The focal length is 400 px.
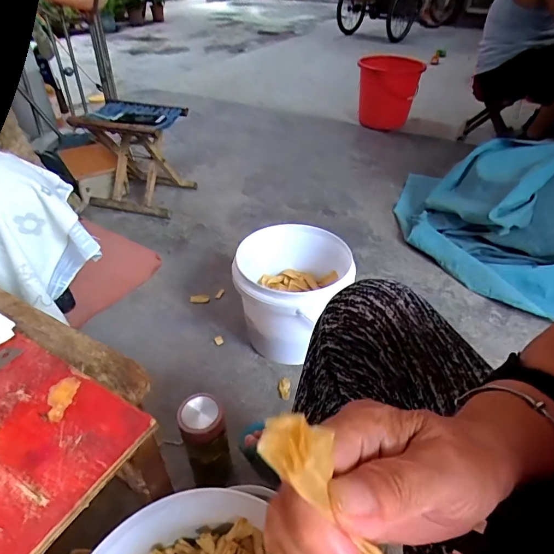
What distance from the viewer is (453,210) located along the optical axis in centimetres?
122.2

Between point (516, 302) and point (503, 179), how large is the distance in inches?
15.48

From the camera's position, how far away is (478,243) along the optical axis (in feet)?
3.959

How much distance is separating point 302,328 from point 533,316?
2.149 ft

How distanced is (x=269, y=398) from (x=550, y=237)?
0.922 meters

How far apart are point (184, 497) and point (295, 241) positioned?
646 mm

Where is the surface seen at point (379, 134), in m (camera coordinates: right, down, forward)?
(0.523, -0.725, 2.007)

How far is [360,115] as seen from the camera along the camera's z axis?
2.106 metres

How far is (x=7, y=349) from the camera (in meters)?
0.347

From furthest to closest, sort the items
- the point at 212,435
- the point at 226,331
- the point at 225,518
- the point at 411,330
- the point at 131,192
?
the point at 131,192 → the point at 226,331 → the point at 212,435 → the point at 225,518 → the point at 411,330

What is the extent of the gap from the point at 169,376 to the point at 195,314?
0.637 ft

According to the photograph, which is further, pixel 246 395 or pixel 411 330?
pixel 246 395

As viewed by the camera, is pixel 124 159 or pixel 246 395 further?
pixel 124 159

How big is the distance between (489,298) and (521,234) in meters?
0.216

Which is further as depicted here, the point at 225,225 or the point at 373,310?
the point at 225,225

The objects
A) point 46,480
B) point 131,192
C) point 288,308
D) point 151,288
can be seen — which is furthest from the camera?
point 131,192

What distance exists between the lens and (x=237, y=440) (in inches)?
29.70

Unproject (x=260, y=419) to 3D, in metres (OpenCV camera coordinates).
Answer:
(-0.032, 0.279, 0.784)

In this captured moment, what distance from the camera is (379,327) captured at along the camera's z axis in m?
0.379

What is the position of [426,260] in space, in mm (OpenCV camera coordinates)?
(458, -51, 1211)

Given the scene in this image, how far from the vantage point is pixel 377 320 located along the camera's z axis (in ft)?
1.248

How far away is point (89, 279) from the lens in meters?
1.294

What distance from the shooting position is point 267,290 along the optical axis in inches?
29.47
